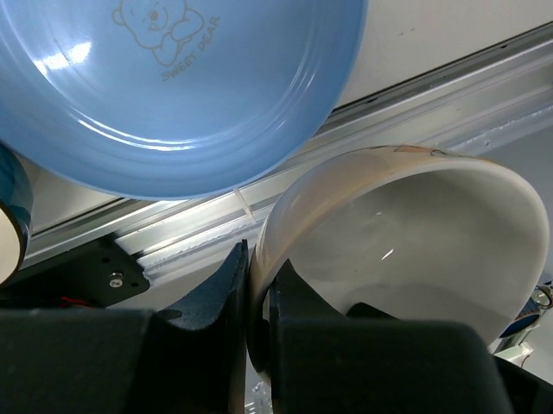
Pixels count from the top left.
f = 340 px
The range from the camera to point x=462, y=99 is 26 cm.
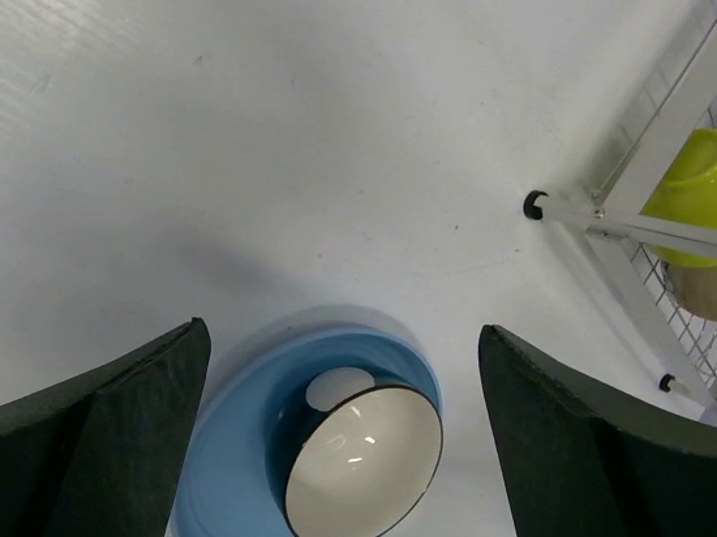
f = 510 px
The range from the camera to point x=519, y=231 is 41 cm.
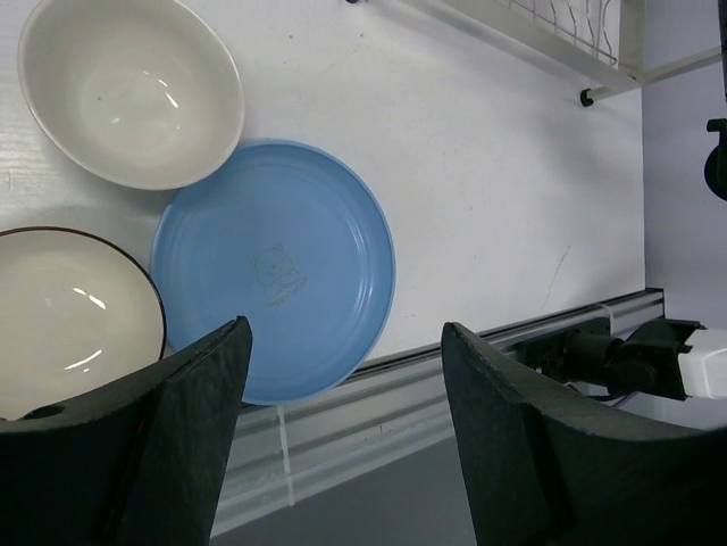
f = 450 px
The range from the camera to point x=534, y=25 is 43 cm.
